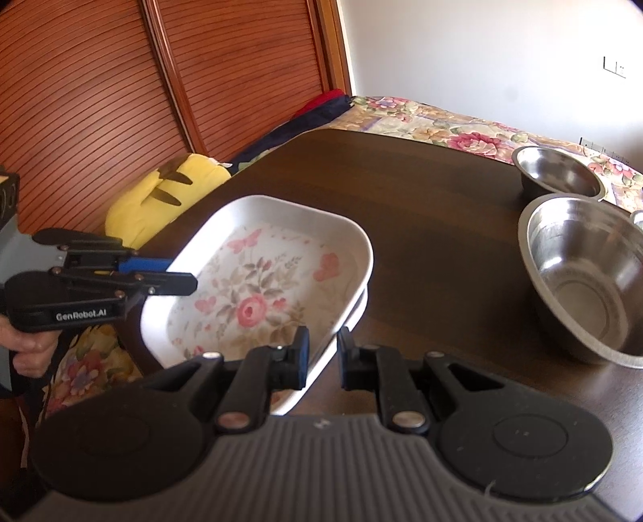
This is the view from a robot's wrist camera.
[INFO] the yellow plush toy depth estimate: 64.5 cm
